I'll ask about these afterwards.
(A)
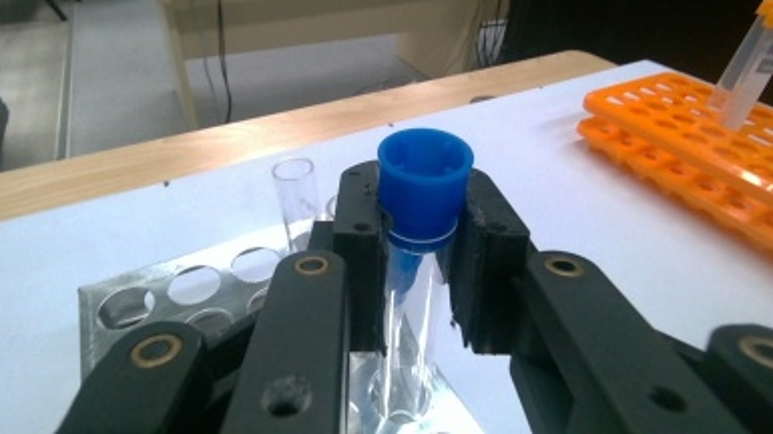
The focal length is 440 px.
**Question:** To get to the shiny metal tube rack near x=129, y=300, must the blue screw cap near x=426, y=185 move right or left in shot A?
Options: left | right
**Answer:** left

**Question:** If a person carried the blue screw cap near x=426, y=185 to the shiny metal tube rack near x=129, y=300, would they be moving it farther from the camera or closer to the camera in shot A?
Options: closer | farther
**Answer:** farther

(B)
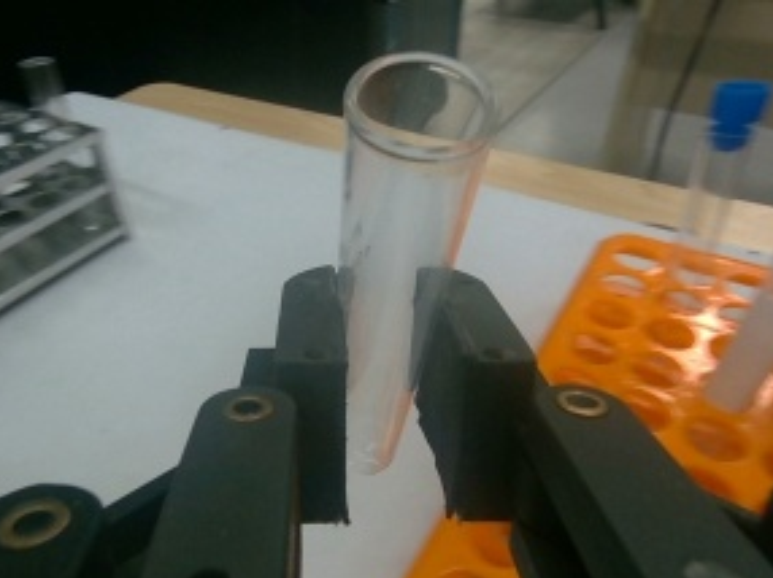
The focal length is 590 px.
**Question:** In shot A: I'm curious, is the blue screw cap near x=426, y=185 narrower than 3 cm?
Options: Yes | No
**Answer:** Yes

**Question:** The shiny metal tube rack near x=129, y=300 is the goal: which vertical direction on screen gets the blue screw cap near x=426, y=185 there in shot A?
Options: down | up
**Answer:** down

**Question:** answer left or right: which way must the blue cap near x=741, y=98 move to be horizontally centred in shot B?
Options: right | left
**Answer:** left

